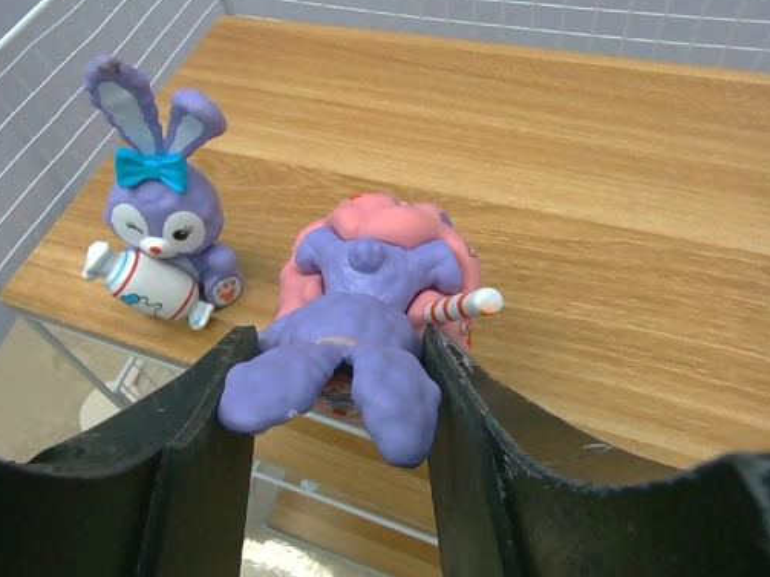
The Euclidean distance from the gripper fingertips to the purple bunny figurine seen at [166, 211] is 71 mm.
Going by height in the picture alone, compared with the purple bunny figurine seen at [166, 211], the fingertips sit lower.
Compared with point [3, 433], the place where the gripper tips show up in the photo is higher.
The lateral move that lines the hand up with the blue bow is 58 mm left.
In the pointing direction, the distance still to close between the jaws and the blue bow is 51 mm.
